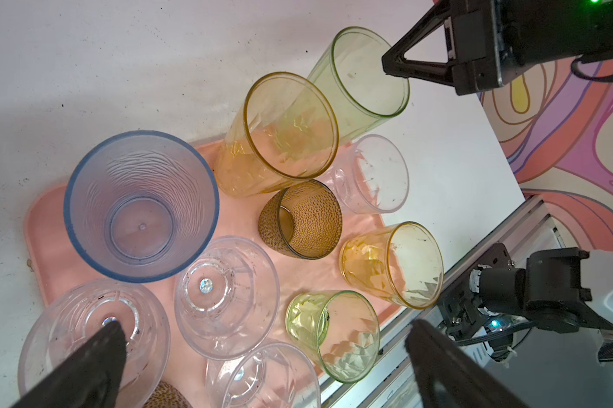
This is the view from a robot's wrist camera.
[INFO] end effector to the pink tray at 62,271 axial: 134 millimetres
[INFO] the pink tray at 62,271 sideways distance from gripper: 177 millimetres left
